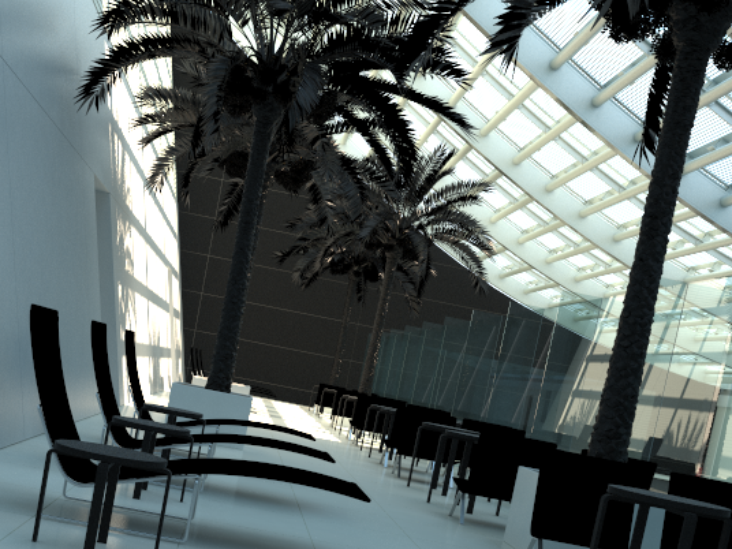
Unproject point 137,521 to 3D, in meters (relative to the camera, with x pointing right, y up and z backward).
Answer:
(-1.38, -1.46, -6.99)

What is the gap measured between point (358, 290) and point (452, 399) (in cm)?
1567

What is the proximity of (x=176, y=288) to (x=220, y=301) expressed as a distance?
9.80ft

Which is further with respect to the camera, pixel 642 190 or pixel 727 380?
pixel 642 190

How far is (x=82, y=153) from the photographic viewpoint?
15.7 metres

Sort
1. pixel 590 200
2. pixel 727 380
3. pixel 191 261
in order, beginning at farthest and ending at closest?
pixel 191 261 → pixel 590 200 → pixel 727 380

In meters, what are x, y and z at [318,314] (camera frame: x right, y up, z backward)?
(-1.56, -1.34, -39.82)

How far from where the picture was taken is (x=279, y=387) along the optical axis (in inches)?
1557

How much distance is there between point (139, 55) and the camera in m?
14.8

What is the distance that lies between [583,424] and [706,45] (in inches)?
227

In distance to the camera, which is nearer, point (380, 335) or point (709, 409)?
point (709, 409)

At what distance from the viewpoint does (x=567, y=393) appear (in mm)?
14784

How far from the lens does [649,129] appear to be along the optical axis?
462 inches

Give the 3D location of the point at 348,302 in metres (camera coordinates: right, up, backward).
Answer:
(-0.52, -0.87, -36.77)

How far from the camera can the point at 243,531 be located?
7411 mm

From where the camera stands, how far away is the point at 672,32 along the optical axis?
393 inches

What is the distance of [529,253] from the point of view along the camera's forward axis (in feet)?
111

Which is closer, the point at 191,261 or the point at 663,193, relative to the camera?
the point at 663,193

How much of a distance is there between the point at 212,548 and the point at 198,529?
25.5 inches

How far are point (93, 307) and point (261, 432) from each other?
4232mm

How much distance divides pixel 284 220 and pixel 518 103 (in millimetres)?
16603

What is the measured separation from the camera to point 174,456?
11558 millimetres

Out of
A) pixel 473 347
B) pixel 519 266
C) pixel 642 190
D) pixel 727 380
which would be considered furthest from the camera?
pixel 519 266
